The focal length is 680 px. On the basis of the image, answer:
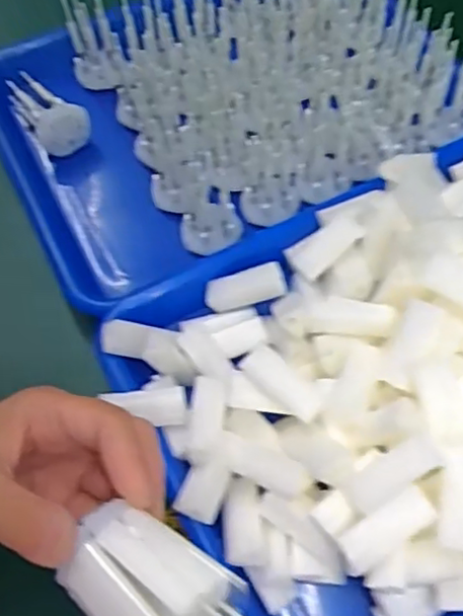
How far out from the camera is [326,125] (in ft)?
1.555

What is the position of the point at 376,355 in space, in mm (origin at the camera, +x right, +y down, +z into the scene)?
(75, 24, 349)

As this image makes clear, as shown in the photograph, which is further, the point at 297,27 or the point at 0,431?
the point at 297,27

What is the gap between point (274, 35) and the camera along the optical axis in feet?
1.748

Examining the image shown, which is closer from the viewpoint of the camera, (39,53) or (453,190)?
(453,190)

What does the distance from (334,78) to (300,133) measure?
6.3cm

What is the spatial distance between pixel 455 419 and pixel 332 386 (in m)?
0.063

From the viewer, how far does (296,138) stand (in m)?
0.474

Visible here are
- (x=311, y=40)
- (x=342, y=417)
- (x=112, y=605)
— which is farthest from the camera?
(x=311, y=40)

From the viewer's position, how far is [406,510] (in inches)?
12.10

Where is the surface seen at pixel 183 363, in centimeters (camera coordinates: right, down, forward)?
(-2.7, 3.2, 39.5)

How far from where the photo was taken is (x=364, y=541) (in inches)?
12.07

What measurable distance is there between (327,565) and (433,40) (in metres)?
0.359

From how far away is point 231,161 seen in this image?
46.9 cm

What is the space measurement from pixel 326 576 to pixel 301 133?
293mm

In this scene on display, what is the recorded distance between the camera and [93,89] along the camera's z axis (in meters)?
0.529

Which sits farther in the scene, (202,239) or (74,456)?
(202,239)

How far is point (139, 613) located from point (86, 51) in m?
0.411

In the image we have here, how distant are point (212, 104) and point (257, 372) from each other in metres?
0.219

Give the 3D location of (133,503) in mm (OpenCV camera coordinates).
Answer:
(-39, 77, 274)

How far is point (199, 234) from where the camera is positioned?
1.451 ft

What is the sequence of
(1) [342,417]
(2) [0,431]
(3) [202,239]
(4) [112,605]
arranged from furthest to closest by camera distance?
(3) [202,239] → (1) [342,417] → (2) [0,431] → (4) [112,605]

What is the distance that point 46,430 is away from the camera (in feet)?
0.996
